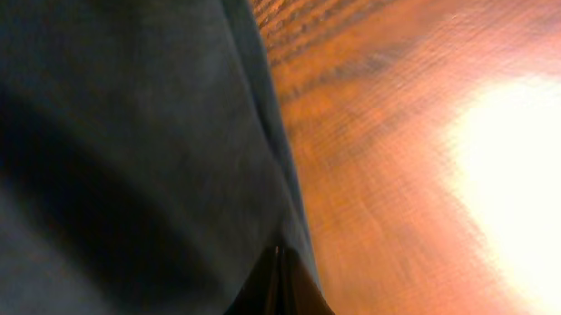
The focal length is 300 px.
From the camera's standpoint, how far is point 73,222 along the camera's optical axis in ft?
0.368

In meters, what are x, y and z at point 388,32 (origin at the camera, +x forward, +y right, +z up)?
(0.078, 0.029, 0.033)

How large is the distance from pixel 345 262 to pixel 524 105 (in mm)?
70

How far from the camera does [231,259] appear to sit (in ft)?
0.353

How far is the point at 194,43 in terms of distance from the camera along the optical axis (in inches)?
3.43

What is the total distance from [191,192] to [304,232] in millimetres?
41

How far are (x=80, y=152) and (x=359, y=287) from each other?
0.358 feet

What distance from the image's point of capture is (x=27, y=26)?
91 mm

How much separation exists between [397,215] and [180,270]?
8.2cm

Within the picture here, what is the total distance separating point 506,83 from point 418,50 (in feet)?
0.083

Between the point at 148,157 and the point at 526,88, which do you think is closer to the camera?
the point at 526,88

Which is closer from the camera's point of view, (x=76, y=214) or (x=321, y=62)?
(x=321, y=62)

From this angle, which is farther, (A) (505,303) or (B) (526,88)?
(A) (505,303)

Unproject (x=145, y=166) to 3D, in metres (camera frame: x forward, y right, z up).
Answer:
(0.102, -0.047, -0.003)

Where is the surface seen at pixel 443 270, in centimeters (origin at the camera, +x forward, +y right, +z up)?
(9.7, 5.4, -3.7)

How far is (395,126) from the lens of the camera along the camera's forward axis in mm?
85

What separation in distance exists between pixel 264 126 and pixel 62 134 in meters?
0.072

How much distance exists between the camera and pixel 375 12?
77 mm

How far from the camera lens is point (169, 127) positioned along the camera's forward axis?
97mm

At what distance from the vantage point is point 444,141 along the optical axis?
0.278 feet

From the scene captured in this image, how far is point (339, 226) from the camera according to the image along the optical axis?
97mm
